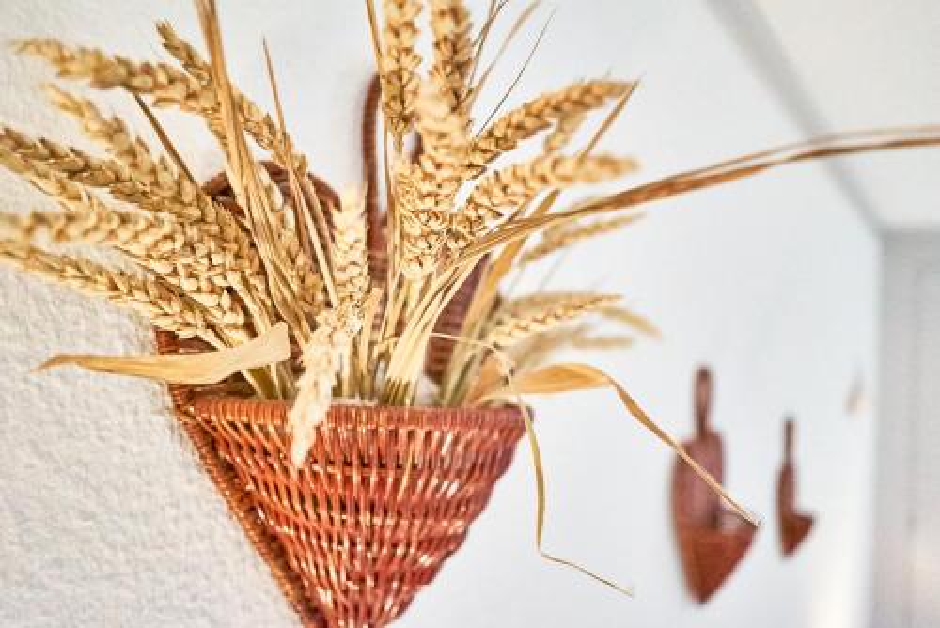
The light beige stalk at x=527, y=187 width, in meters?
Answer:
My estimate is 0.014 m.
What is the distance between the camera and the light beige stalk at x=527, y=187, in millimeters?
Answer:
582 mm or so.
